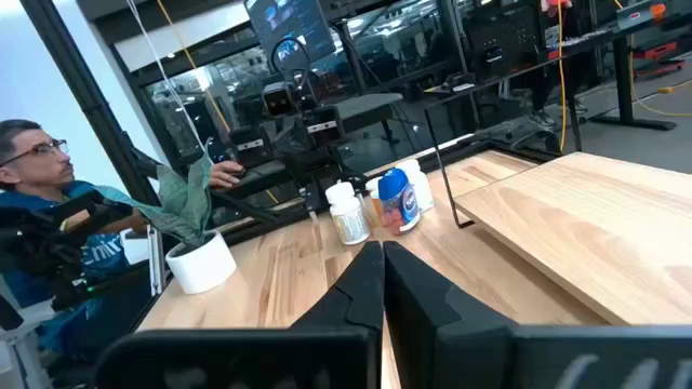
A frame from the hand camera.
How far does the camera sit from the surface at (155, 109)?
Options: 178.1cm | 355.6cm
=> 355.6cm
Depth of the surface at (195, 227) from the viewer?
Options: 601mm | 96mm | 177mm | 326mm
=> 601mm
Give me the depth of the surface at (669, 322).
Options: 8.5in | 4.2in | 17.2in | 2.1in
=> 8.5in
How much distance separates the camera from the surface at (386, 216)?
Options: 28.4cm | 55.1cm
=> 55.1cm
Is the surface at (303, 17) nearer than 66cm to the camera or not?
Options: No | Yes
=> No
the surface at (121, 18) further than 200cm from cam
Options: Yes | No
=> Yes
